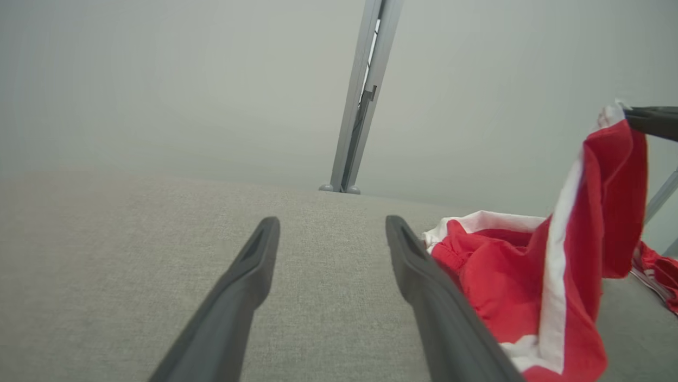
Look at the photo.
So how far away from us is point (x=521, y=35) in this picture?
about 59.7 cm
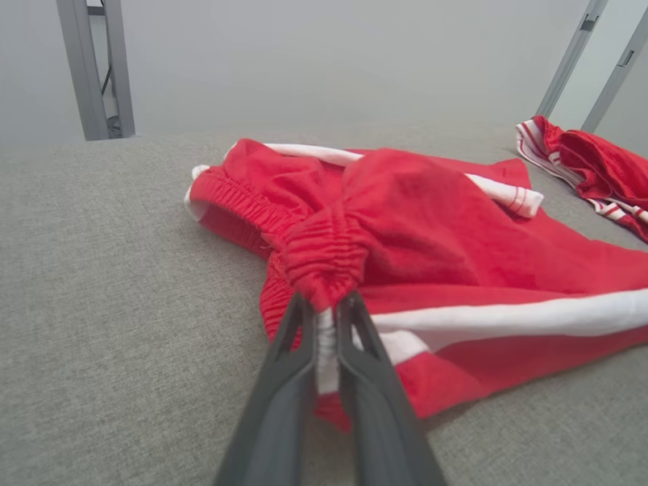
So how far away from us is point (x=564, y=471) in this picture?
about 15.5 cm
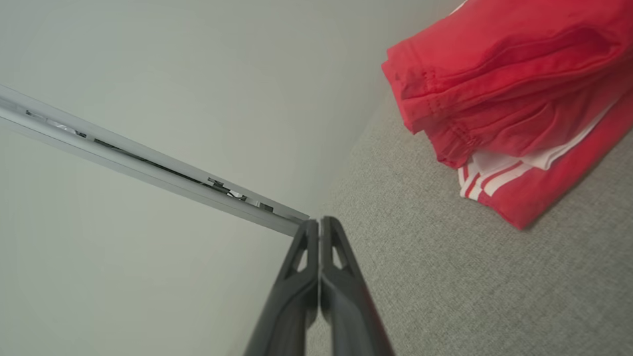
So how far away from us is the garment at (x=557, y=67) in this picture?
about 16.1 cm
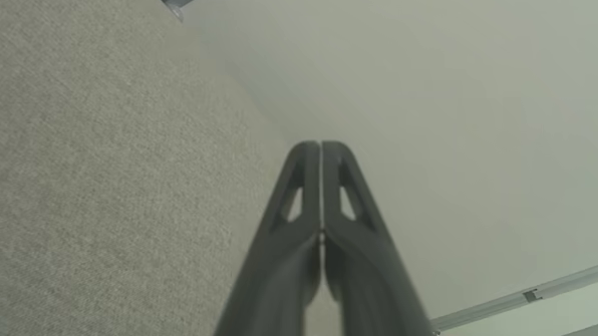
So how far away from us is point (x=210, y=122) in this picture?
about 36.4 cm
